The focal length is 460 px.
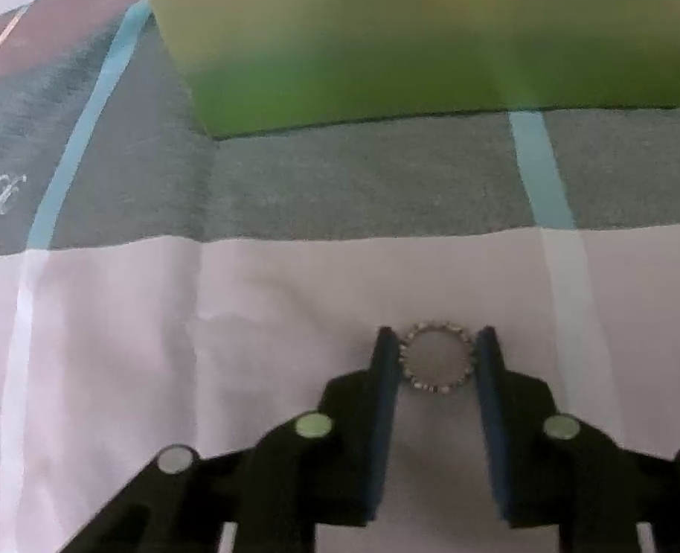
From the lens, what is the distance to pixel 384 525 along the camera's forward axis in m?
0.112

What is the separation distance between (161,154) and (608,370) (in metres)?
0.185

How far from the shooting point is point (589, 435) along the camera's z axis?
0.070m

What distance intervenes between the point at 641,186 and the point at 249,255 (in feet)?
0.476

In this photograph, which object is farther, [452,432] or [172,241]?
[172,241]

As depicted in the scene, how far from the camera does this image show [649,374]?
115 millimetres

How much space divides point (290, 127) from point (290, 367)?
92mm

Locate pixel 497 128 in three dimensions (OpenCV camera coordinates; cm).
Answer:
(5.9, -5.7, 16.2)

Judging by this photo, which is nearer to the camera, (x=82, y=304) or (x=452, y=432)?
(x=452, y=432)

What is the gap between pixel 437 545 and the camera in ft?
0.353

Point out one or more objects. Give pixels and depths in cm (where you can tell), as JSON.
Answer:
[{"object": "green box", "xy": [486, 42], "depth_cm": 13.3}, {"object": "small beaded silver bracelet", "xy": [437, 358]}]

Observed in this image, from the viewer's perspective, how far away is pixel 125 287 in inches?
6.04

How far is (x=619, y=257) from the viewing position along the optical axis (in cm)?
13.3

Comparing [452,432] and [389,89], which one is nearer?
[452,432]

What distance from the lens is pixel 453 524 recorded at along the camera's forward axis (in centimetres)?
10.9

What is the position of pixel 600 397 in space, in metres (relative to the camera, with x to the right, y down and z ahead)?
(0.075, 0.038, 0.116)

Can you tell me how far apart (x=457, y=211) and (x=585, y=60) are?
7.6cm

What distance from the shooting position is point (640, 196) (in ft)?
0.461
